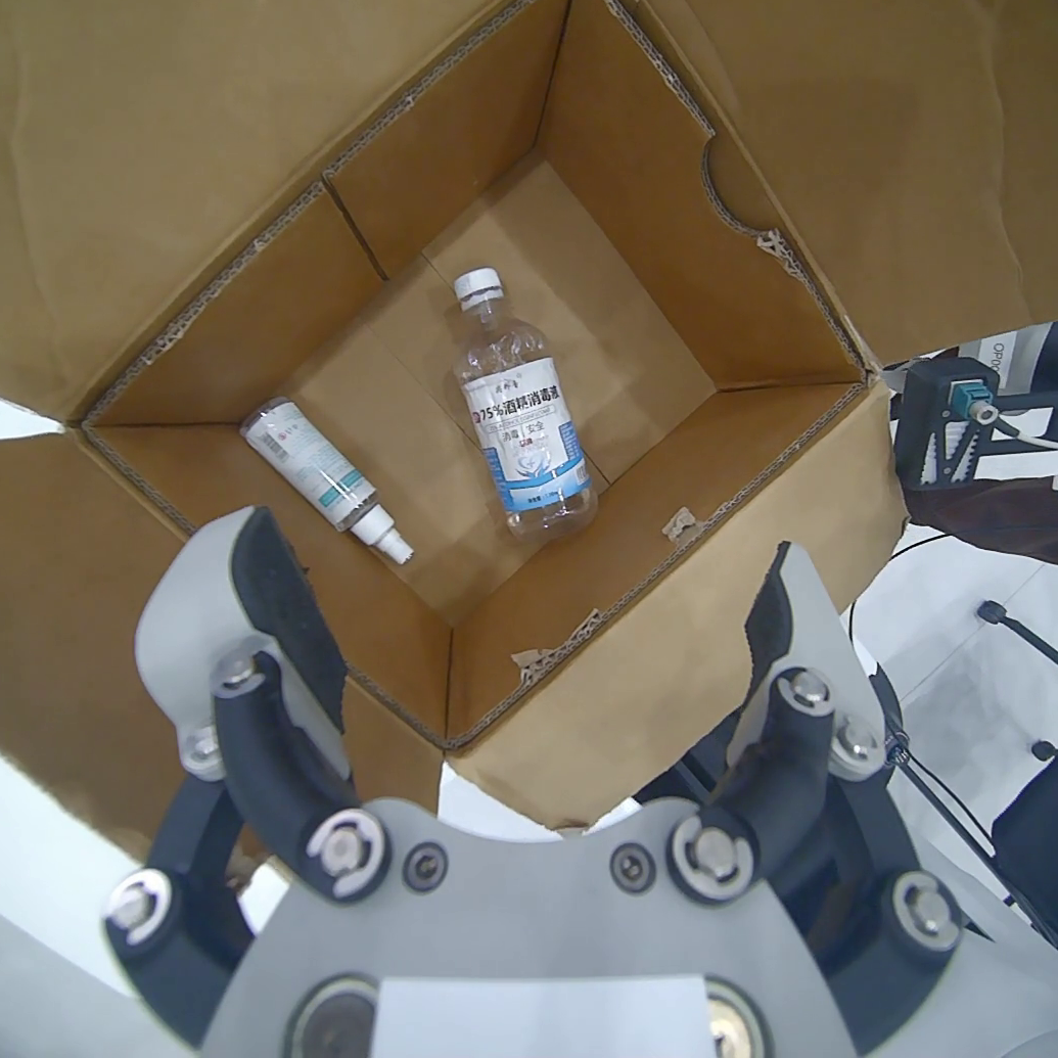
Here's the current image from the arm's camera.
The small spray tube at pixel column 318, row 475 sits 326 mm from the camera.
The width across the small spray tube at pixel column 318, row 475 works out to 38 mm.
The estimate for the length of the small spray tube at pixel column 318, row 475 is 141 mm.
